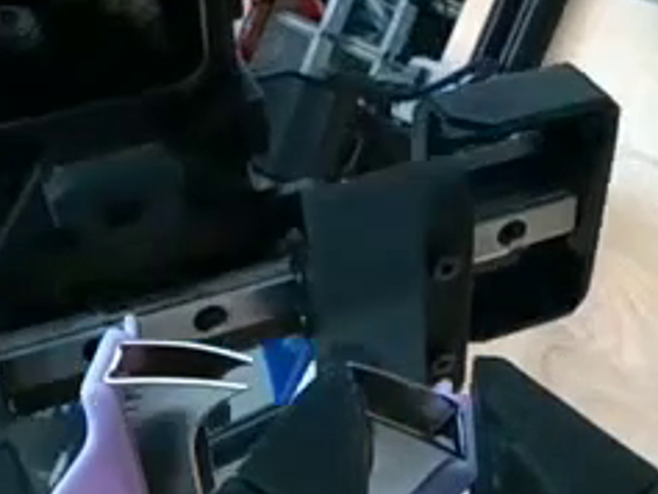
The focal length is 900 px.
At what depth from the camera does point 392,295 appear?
147 mm

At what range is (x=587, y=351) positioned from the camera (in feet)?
1.44

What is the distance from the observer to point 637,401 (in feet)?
1.29

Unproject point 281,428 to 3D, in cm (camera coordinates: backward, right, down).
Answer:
(-8.4, -0.4, 1.7)

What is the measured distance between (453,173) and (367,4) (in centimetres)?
213.1

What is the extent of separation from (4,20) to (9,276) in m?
0.04

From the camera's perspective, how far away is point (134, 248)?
0.16m

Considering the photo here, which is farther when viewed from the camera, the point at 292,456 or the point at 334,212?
the point at 334,212

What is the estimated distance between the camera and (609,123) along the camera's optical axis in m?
0.16

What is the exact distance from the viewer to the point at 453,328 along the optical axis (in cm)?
16.1

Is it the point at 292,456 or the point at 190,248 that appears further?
the point at 190,248

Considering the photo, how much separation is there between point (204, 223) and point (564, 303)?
0.08 meters

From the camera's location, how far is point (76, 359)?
0.16 m

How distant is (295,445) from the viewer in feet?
0.26

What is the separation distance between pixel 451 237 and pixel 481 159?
3.0 centimetres

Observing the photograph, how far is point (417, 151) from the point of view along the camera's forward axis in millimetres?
172

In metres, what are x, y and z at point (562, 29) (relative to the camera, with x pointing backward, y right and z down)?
(-0.576, 0.149, -0.140)

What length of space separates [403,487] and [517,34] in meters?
0.53

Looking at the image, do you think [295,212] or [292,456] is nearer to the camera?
[292,456]

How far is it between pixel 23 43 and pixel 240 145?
0.04 metres

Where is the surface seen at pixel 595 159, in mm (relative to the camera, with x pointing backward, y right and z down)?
(-169, 50, -16)
